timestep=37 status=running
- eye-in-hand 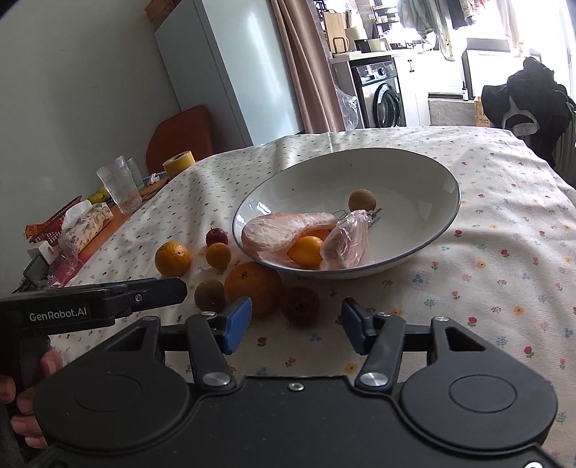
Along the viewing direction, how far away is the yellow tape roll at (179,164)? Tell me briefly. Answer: Roughly 588 millimeters.
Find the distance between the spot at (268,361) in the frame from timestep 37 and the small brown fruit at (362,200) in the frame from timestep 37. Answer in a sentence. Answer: I'd say 161 millimeters.
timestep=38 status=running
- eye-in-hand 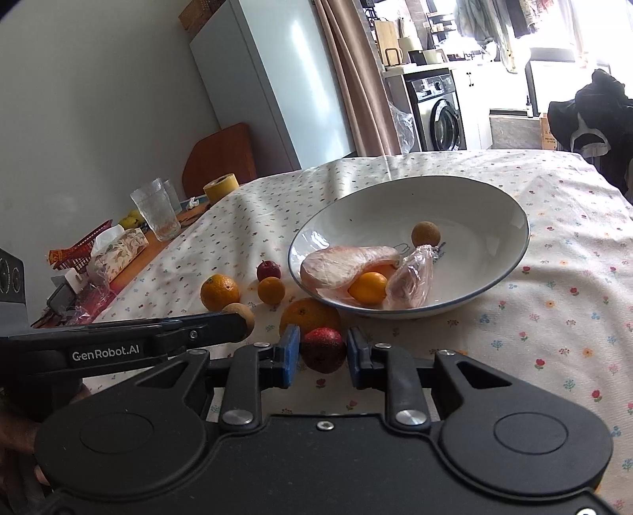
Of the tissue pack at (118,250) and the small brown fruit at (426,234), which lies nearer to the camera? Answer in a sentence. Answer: The small brown fruit is closest.
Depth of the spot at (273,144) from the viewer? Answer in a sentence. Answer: It's about 1117 millimeters away.
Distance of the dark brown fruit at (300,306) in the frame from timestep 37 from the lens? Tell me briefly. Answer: 171 millimeters.
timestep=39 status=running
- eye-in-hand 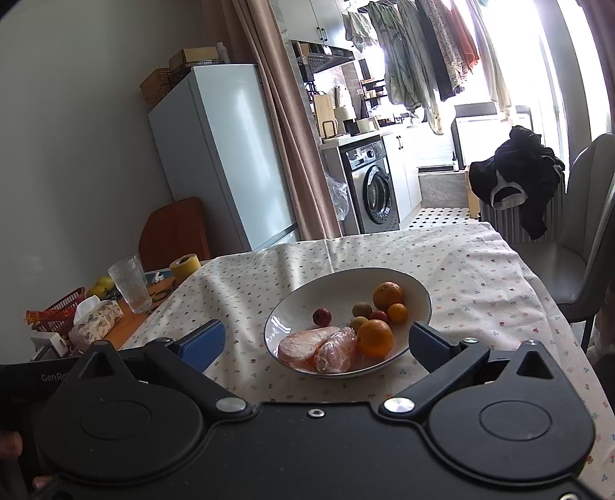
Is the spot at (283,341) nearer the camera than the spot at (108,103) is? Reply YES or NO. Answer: YES
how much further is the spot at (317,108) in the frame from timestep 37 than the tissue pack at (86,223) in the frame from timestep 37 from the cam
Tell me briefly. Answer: About 741 millimeters further away.
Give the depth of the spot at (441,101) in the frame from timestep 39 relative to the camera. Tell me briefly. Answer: 1755 millimeters, roughly.
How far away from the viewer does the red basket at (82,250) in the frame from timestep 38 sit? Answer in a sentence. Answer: The depth is 581 millimeters.
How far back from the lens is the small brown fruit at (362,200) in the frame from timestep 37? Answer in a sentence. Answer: I'd estimate 242 millimeters.
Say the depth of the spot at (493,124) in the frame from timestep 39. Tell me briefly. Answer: Roughly 2041 millimeters.
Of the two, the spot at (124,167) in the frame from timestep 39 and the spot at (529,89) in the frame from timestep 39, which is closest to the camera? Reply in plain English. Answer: The spot at (124,167) in the frame from timestep 39, by the look of it.
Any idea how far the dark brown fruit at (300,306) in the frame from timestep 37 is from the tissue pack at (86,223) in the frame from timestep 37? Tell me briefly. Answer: About 563 millimeters.
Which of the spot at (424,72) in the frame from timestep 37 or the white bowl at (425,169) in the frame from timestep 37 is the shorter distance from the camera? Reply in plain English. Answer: Should be the white bowl at (425,169) in the frame from timestep 37.
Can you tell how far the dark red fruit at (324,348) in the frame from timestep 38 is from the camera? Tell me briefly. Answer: 119 millimeters.
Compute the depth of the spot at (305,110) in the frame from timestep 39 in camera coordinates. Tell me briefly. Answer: Close to 1347 millimeters.
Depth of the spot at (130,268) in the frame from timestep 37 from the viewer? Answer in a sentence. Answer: That's 312 millimeters.
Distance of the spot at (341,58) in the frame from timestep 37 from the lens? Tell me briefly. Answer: About 1327 millimeters.
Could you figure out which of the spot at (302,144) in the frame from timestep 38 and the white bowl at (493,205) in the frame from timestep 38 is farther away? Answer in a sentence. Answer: The spot at (302,144) in the frame from timestep 38 is farther.
